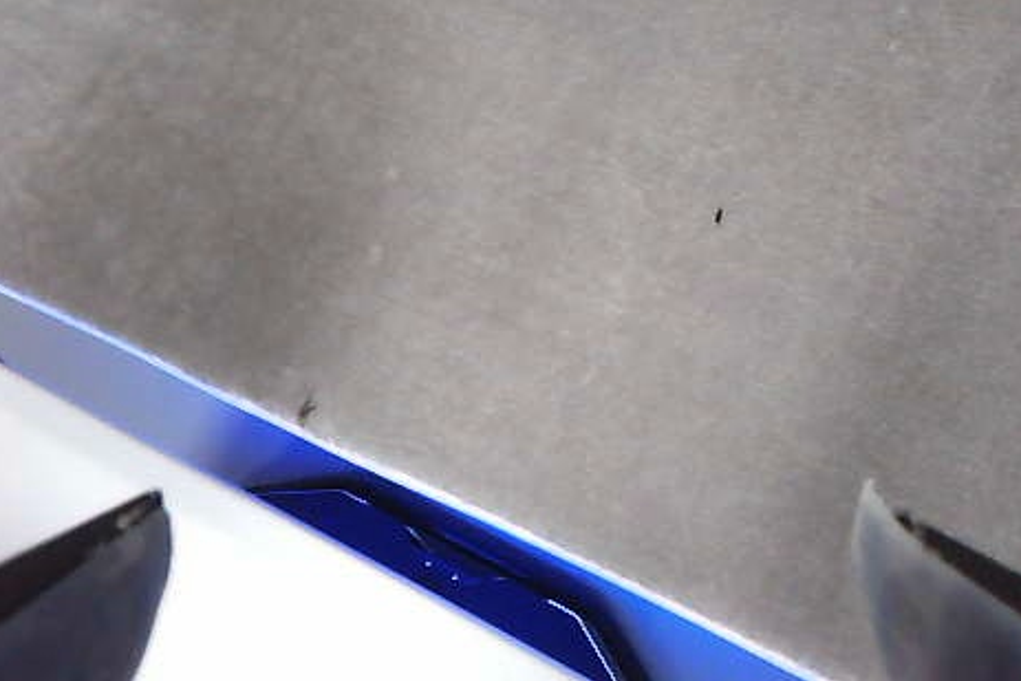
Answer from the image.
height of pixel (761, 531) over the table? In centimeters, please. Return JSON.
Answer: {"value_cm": 0.0}
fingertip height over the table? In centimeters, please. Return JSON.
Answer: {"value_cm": 19.8}
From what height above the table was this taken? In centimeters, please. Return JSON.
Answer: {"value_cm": 33.2}
